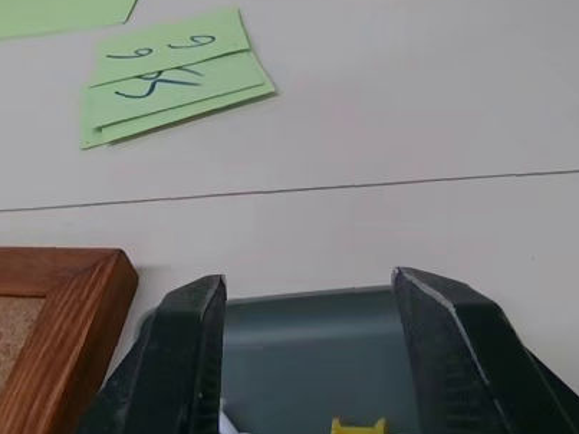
- Guess how far the spot at pixel (145, 344) is from the lens. Round it.
- 7 centimeters
- Guess how far the spot at pixel (444, 301) is from the lens. Round it.
- 8 centimeters
- Guess how far the spot at pixel (352, 224) is from the lens. Round it.
- 19 centimeters
- Guess how far the spot at pixel (158, 0) is from the lens. Round it.
- 33 centimeters
- Guess how far the spot at pixel (461, 354) is from the lens. Round it.
- 7 centimeters
- Guess how far the spot at pixel (181, 331) is from the lens. Round it.
- 7 centimeters
